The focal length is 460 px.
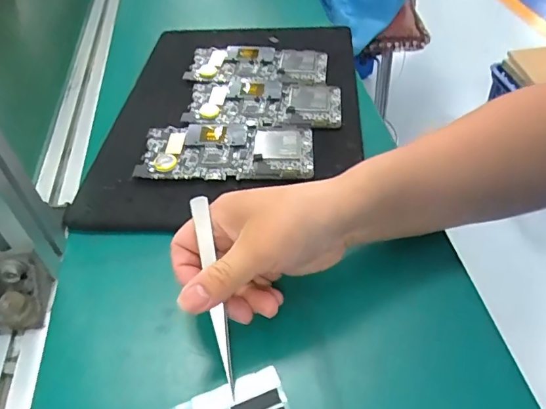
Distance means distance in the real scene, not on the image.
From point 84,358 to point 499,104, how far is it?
33.9 centimetres

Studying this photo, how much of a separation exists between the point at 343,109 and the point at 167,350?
28.6 centimetres

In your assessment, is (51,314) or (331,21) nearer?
(51,314)

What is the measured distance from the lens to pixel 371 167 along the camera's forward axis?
0.305m

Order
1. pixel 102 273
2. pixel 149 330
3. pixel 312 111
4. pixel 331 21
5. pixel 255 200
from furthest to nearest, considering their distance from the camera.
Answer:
pixel 331 21 → pixel 312 111 → pixel 102 273 → pixel 149 330 → pixel 255 200

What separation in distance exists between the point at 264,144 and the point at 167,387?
224mm

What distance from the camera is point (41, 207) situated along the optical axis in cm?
33.8

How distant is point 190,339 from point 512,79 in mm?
1425

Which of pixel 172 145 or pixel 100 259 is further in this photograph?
pixel 172 145

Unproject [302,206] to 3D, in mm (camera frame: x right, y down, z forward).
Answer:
(18, 1, 280)

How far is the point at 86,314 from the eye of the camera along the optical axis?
333 millimetres

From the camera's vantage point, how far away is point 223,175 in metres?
0.399

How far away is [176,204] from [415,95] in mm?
1524

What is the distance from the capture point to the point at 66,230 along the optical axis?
0.378 meters

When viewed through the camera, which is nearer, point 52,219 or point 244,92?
point 52,219

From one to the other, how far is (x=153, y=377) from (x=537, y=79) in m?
1.519

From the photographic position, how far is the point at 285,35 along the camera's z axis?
0.561 metres

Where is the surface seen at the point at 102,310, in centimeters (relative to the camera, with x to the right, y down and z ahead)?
(-12.3, 7.7, 33.6)

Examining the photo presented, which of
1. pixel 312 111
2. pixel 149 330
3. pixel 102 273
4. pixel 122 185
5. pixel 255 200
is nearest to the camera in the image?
pixel 255 200

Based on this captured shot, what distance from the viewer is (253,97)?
472 mm

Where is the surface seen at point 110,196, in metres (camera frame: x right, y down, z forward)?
(-0.137, -0.007, 0.391)

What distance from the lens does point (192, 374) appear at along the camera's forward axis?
294mm

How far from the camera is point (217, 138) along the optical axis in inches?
16.88
